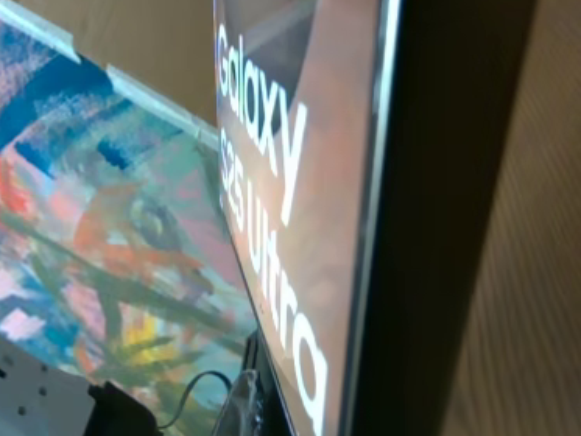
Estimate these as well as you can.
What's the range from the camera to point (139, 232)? 1.018 m
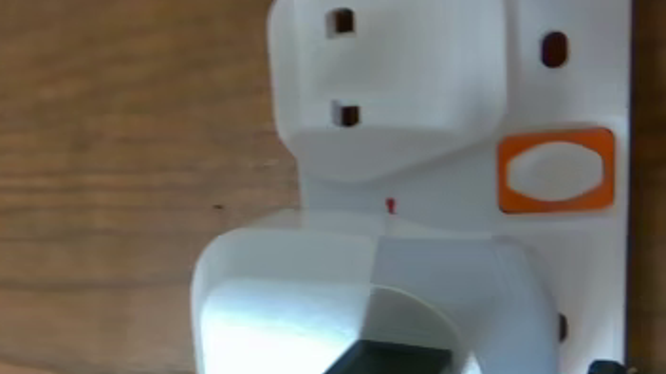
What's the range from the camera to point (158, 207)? 0.183 m
